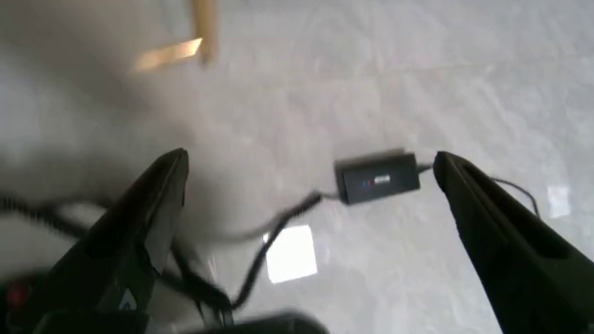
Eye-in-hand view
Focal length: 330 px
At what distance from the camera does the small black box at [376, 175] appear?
That's 820mm.
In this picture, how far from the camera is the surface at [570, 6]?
It's 963mm away.
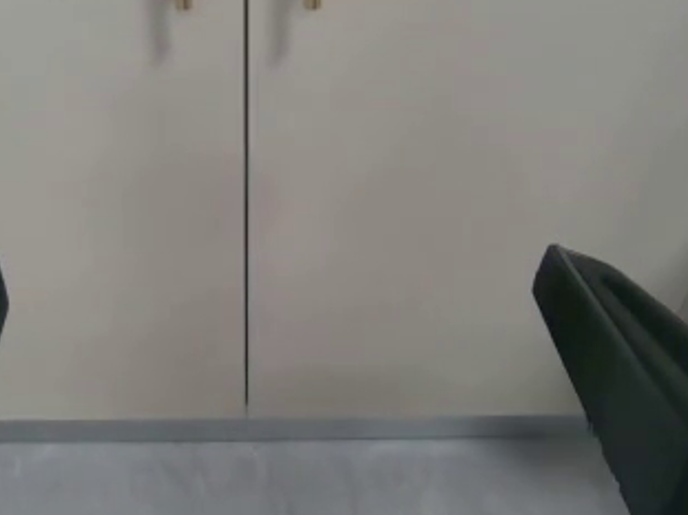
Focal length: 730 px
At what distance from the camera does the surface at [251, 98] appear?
That's 512mm.
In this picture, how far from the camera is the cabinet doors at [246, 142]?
It's 536mm away.
